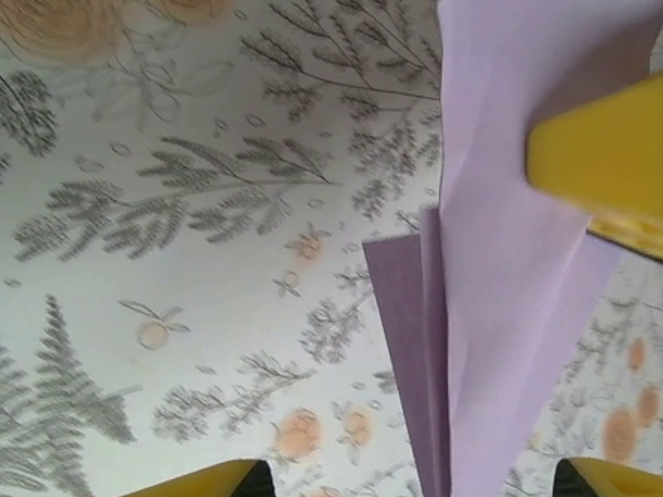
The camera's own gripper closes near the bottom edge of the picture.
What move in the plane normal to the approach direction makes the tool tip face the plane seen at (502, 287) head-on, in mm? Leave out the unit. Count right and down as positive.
+21, -12
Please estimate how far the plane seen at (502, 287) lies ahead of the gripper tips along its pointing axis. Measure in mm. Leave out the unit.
47
